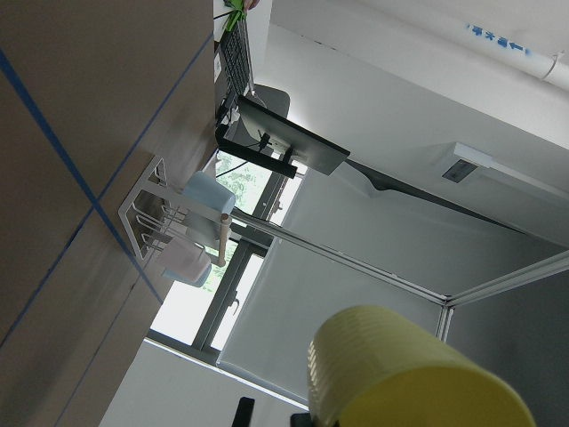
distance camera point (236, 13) ~1.14 metres
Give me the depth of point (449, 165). ~2.62 metres
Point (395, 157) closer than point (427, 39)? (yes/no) no
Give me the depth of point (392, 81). ~2.32 metres
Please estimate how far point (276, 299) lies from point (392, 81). ~1.48 metres
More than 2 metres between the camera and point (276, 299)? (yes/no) yes
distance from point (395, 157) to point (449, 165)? ~0.40 metres
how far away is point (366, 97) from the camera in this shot ~2.50 metres
